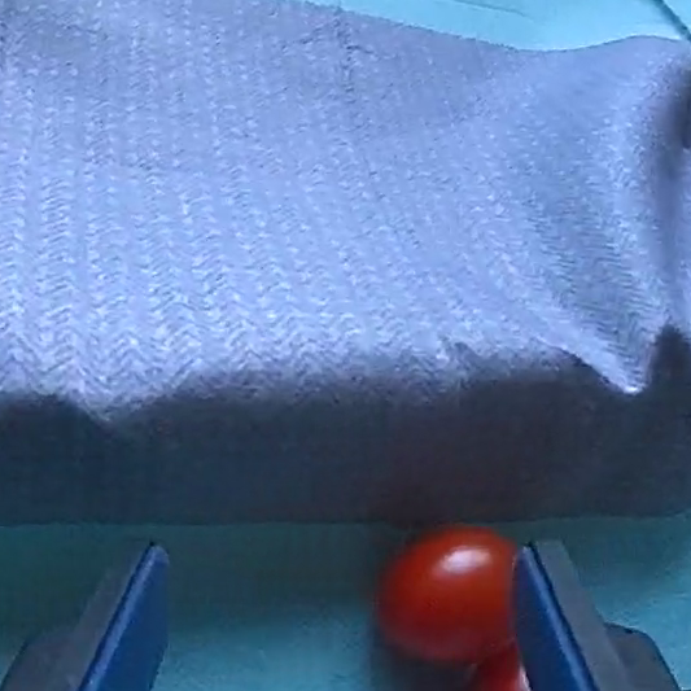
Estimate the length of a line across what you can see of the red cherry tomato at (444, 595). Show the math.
Real size ≈ 2.4 cm
Edge pixels: (442, 662), (448, 528)
Size in the image = √((448 - 442)² + (662 - 528)²) = 134 px
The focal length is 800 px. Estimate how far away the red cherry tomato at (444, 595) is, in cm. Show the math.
Depth = focal length × real size / size in the image = 800 × 2.4 / 134 = 14.3 cm
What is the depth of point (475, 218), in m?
0.179
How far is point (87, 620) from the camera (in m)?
0.095
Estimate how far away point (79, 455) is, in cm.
11.8
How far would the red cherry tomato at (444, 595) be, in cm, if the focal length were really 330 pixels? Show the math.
Depth = focal length × real size / size in the image = 330 × 2.4 / 134 = 5.9 cm
